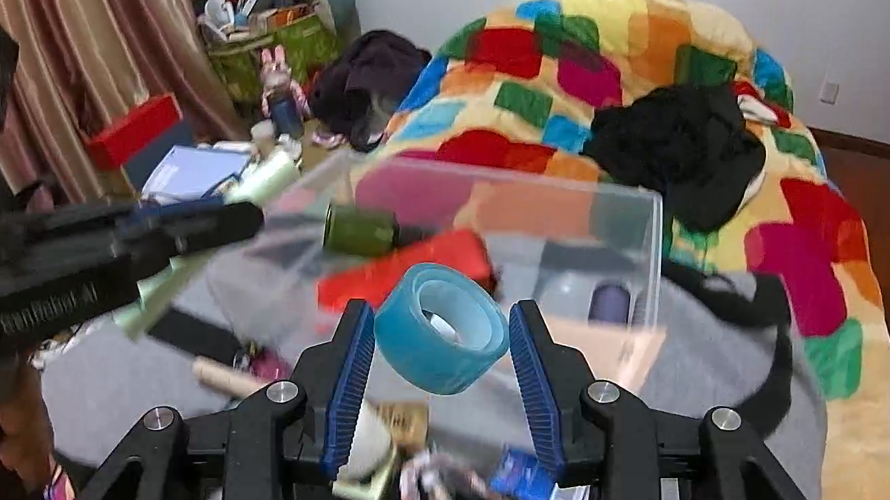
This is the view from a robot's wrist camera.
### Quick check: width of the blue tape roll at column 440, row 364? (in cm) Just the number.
3.5

